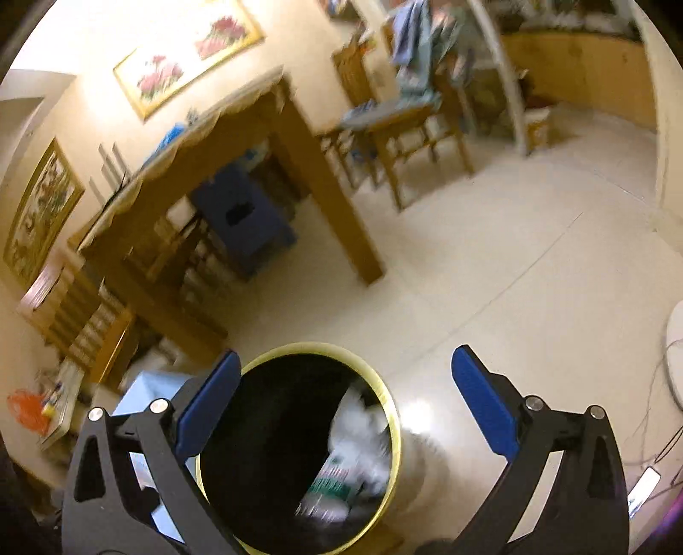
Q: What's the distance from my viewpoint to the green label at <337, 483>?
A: 248 millimetres
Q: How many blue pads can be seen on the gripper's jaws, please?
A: Two
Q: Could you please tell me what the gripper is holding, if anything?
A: Nothing; its jaws are open
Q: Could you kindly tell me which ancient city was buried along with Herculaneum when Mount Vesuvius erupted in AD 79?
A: Pompeii
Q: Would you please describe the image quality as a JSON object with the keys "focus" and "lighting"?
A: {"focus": "somewhat soft", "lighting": "bright indoor light"}
